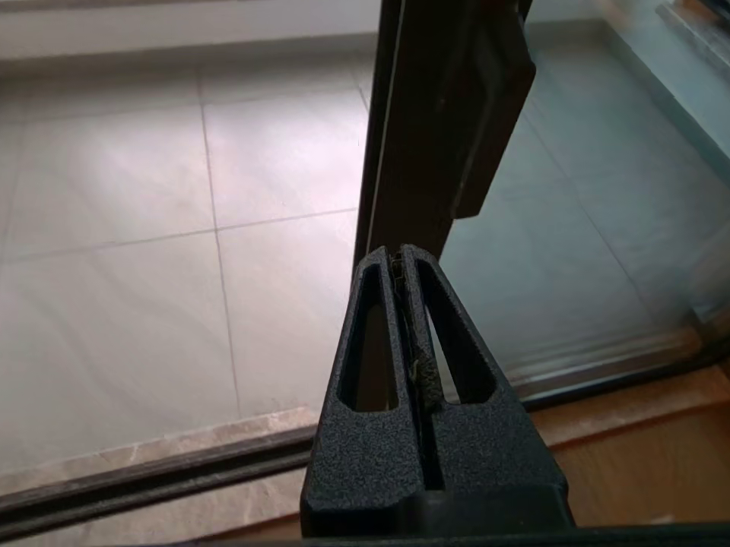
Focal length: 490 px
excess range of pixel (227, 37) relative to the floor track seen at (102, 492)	0.86m
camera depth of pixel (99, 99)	1.69m
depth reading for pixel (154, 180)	1.55m
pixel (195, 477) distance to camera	1.06m
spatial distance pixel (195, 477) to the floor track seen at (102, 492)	0.19m
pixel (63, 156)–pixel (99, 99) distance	0.27m
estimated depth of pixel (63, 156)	1.56m
